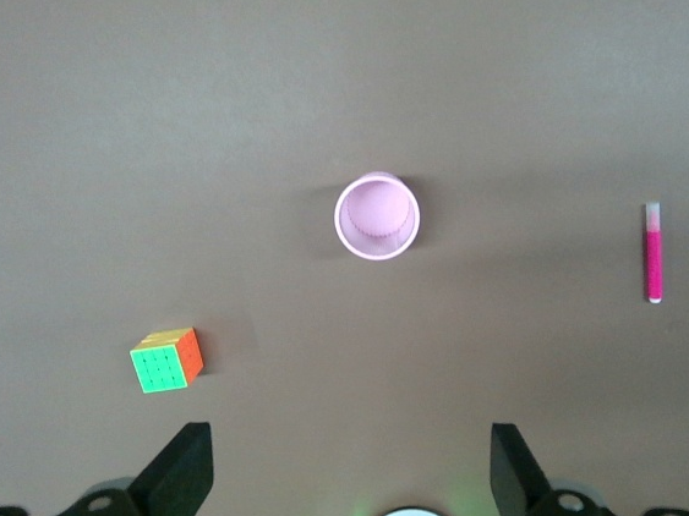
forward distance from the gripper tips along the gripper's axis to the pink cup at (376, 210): 43.3 centimetres.
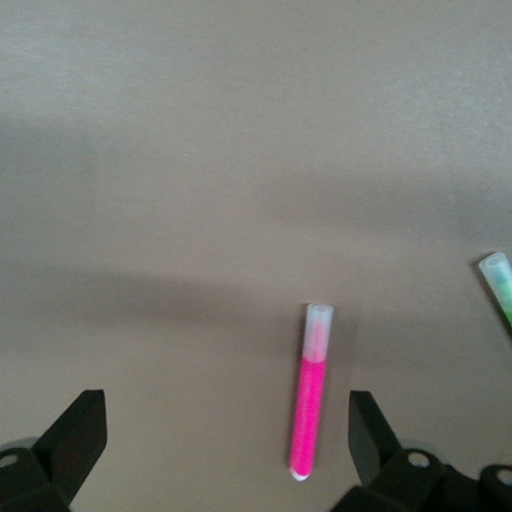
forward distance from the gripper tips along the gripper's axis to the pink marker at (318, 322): 10.1 centimetres.
